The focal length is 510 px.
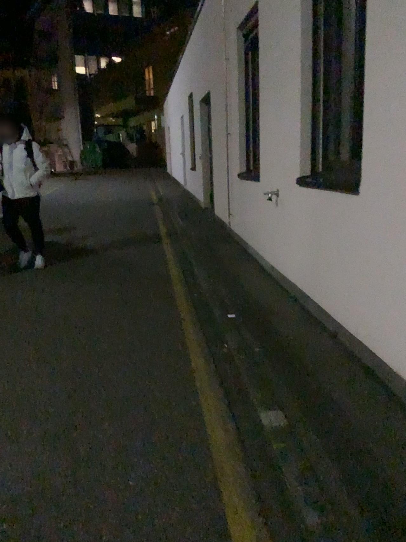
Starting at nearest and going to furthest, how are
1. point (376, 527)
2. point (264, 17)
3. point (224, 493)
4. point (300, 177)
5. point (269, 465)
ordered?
1. point (376, 527)
2. point (224, 493)
3. point (269, 465)
4. point (300, 177)
5. point (264, 17)

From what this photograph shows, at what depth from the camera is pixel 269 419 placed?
8.29 ft

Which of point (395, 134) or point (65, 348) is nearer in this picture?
point (395, 134)

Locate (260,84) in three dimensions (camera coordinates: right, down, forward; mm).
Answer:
(533, -1742, 4744)

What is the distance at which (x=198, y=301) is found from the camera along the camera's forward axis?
4.44 meters

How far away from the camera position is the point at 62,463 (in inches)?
89.0

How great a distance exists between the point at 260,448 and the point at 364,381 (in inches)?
32.0

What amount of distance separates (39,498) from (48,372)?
122cm

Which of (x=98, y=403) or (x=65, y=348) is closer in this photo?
(x=98, y=403)

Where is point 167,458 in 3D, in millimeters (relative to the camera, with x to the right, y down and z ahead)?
(-162, 847, 2284)

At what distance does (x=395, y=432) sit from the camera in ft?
7.70

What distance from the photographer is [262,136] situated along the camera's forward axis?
15.7 ft

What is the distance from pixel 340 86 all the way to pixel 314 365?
6.46 ft

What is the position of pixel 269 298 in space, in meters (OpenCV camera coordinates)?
(0.57, 0.24, 4.36)

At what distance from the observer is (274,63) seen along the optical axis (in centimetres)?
438

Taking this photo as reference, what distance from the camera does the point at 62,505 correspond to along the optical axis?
1.98 m

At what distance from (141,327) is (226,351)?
809 millimetres

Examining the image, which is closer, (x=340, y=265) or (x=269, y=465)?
(x=269, y=465)

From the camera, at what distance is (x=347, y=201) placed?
3.15 meters

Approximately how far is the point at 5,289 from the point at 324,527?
401cm

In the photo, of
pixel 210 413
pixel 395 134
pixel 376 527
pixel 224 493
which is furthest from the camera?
pixel 210 413

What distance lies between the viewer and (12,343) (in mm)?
3607

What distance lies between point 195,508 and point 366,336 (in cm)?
150
